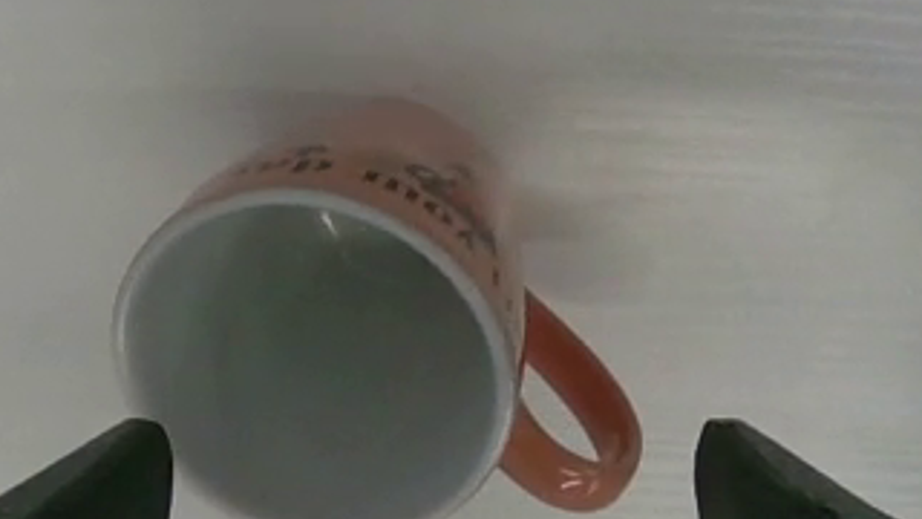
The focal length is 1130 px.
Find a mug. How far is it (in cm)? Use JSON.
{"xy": [327, 327], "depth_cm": 24.3}
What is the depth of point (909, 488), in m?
0.279
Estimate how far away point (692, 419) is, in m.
0.280
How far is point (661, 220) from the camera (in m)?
0.260
